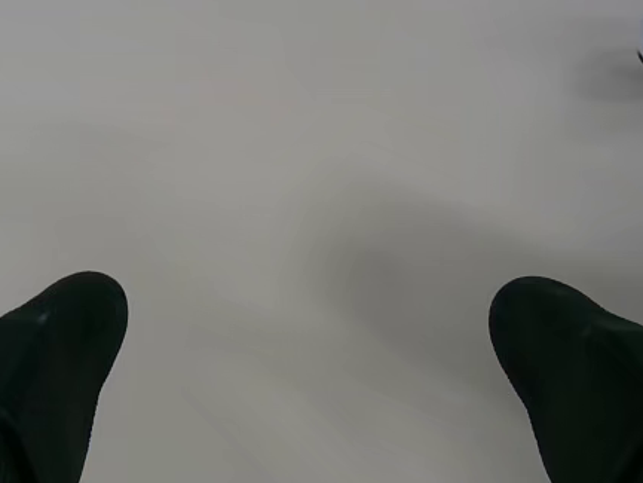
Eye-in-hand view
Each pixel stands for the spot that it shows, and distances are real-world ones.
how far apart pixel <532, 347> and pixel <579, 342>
about 1.2 centimeters
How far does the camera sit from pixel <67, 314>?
about 7.8 centimeters
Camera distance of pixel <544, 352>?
about 8.9 centimeters
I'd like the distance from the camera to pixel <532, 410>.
about 9.1 centimeters
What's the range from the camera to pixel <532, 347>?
about 9.3 centimeters
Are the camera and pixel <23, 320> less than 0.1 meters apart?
yes
